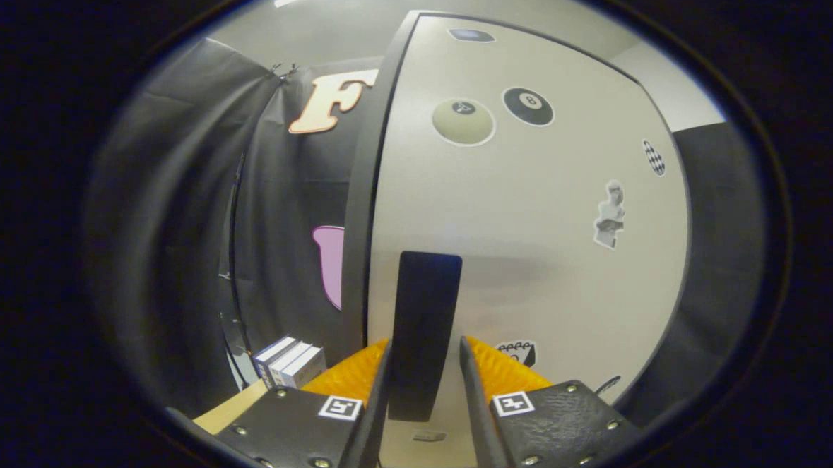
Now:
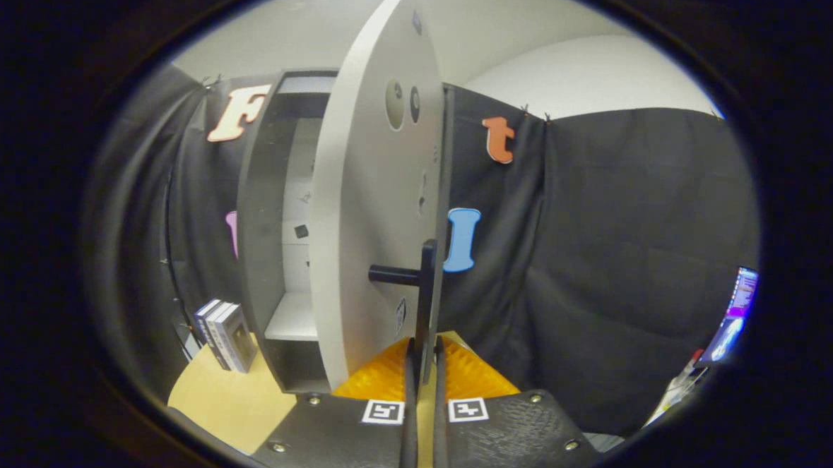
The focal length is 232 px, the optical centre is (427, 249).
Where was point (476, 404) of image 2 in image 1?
on the gripper
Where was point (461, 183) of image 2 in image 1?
hidden
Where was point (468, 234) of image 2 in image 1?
hidden
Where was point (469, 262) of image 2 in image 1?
hidden
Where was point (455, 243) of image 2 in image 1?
hidden
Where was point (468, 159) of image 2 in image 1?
hidden
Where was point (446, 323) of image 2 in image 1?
hidden
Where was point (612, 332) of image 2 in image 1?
out of view
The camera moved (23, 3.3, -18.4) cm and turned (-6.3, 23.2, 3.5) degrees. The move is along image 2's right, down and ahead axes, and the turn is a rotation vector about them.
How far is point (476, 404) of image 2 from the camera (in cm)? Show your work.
In image 1: it moves with the camera, so can't triangulate
Estimated depth ≈ 6.5 cm
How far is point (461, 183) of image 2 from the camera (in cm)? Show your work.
In image 1: hidden, so can't triangulate
Estimated depth ≈ 103.7 cm
